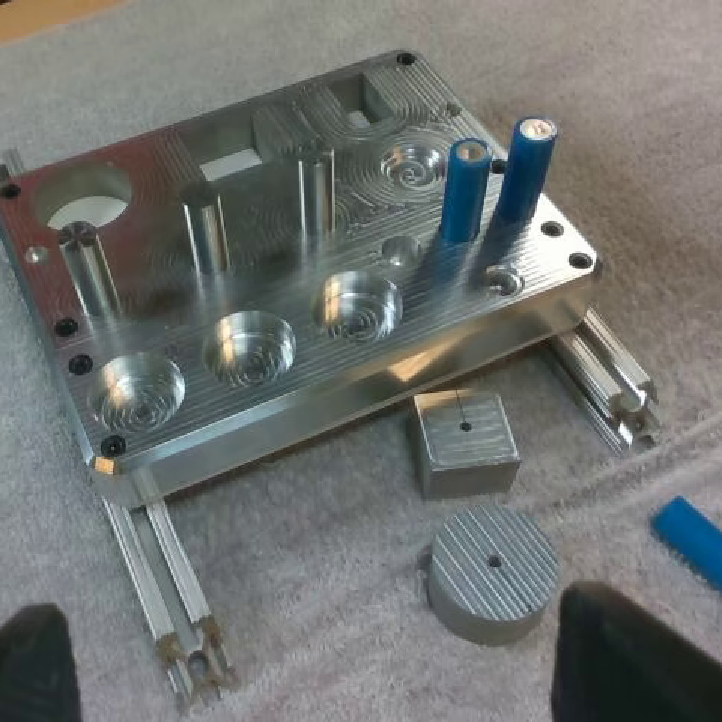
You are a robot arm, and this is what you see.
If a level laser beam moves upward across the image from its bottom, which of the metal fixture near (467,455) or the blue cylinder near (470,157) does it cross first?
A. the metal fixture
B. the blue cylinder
A
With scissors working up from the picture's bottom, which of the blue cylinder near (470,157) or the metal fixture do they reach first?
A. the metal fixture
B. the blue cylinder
A
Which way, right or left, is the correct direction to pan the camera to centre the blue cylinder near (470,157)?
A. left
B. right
B
